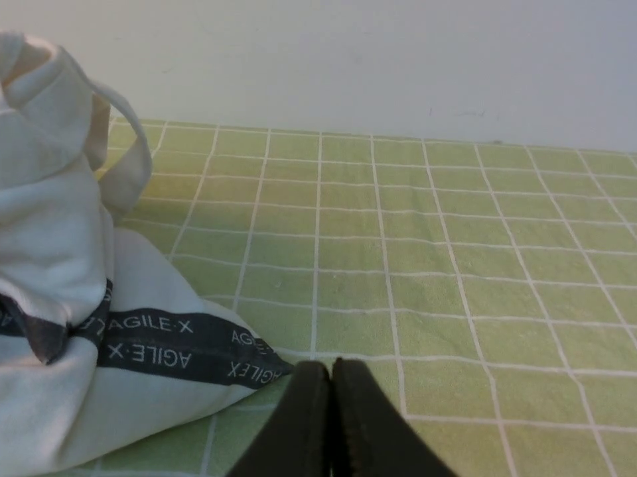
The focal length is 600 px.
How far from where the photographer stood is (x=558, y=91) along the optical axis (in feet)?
1.869

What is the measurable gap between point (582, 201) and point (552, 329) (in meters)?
0.183

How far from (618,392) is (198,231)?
294 mm

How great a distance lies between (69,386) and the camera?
21.6 centimetres

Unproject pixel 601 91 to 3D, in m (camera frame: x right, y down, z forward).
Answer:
(0.262, -0.137, 0.567)

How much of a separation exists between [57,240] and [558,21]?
469mm

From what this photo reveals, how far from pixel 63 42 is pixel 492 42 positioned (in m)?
0.384

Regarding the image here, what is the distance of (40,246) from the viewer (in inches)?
8.54

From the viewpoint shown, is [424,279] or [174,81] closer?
[424,279]

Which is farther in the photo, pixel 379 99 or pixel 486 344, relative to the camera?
pixel 379 99

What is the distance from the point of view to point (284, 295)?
0.394 m

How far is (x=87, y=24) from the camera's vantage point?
53.4 cm

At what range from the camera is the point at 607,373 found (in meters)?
0.360

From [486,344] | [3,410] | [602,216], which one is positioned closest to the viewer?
[3,410]

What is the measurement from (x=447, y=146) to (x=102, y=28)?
1.108ft

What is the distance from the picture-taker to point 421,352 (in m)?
0.362

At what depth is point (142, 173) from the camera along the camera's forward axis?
1.221ft

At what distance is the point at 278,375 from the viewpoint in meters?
0.319

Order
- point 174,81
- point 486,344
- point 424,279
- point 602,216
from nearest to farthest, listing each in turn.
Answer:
1. point 486,344
2. point 424,279
3. point 602,216
4. point 174,81

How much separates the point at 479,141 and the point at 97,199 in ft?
1.465

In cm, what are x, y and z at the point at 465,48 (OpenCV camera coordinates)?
(13.1, -17.0, 54.4)

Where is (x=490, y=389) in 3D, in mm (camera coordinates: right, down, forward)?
(97, 86, 343)

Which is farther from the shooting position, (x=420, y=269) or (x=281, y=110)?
(x=281, y=110)
